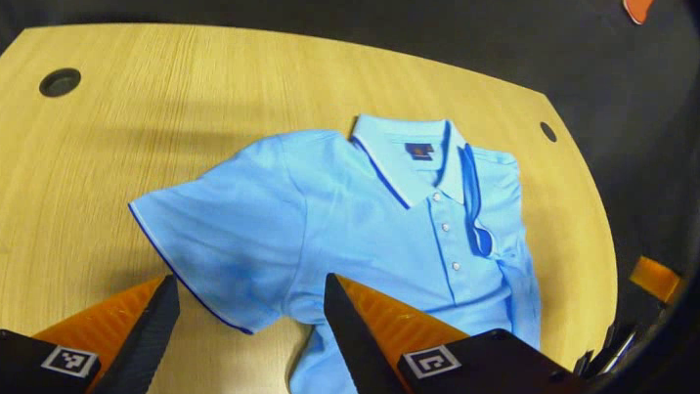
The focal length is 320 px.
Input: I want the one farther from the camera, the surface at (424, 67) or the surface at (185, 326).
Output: The surface at (424, 67).
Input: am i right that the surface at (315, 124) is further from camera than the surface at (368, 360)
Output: Yes.
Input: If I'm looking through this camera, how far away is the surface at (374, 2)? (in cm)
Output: 36.4 cm.
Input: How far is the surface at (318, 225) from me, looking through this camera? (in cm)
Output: 27.9 cm.
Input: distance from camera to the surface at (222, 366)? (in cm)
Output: 19.2 cm.
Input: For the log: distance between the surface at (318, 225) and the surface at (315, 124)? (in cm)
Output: 13.6 cm.
